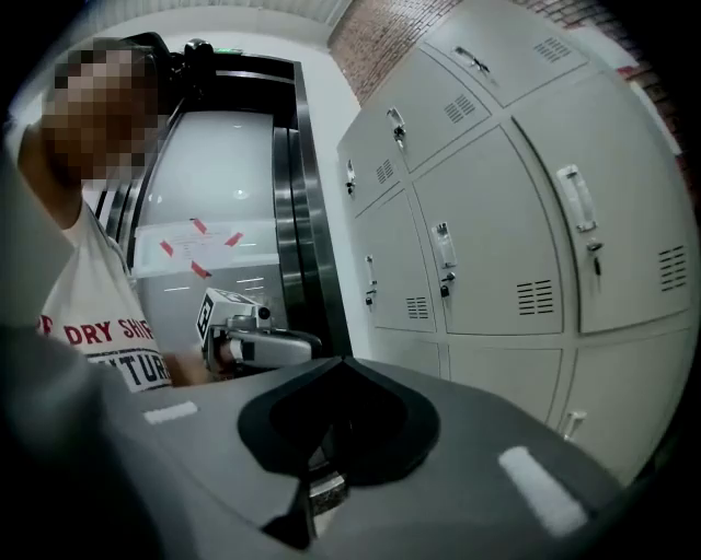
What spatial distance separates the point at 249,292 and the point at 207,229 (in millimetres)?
359

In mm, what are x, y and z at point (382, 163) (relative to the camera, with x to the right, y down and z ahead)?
(110, -398, 503)

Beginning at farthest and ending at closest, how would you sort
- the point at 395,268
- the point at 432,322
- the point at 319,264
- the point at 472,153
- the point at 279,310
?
the point at 279,310
the point at 319,264
the point at 395,268
the point at 432,322
the point at 472,153

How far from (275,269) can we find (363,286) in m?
0.417

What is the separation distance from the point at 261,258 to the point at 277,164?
1.906 feet

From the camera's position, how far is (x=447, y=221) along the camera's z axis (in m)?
0.357

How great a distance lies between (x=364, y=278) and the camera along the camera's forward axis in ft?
2.170

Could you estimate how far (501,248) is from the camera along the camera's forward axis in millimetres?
263

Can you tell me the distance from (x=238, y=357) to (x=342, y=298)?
507 mm

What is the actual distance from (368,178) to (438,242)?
1.238ft

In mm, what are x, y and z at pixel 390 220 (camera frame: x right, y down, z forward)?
(127, -187, 513)

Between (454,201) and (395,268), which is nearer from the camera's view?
(454,201)

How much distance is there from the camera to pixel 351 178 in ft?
2.172

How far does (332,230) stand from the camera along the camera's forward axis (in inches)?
26.51

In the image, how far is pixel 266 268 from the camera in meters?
0.718

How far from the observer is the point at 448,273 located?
36.9 centimetres

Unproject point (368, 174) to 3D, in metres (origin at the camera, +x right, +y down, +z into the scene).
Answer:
(0.066, -0.396, 0.570)

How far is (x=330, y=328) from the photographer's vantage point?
590 millimetres

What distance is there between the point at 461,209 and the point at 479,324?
265mm

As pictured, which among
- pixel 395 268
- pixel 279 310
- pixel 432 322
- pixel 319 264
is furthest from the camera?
pixel 279 310

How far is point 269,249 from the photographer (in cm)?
73.9

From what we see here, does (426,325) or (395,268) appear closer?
(426,325)

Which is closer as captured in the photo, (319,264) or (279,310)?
(319,264)
